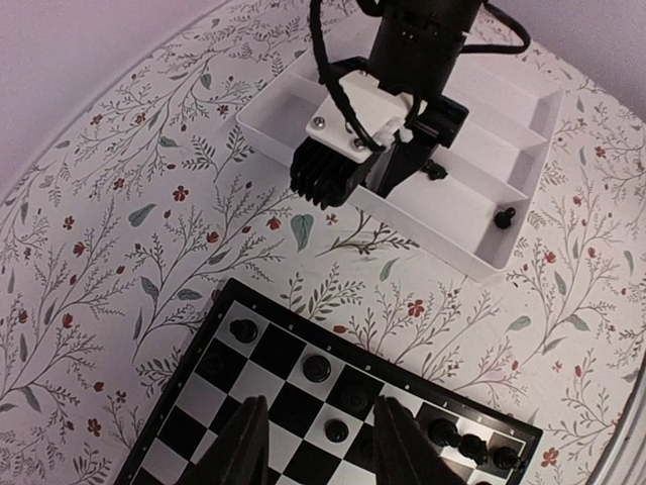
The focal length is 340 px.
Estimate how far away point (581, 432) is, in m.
0.209
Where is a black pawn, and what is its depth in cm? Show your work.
Location: (243, 328)
Edge pixels: (235, 320), (253, 339)
Span in pixels = sqrt((253 - 235)^2 + (339 - 320)^2) = 26 px
Actual span ≈ 1.9 cm
Depth = focal length * actual span / span in pixels = 340 * 1.9 / 26 = 24.8 cm
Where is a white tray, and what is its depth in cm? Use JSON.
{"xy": [495, 162], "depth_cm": 30.7}
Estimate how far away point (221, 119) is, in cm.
34.3
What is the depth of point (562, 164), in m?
0.308
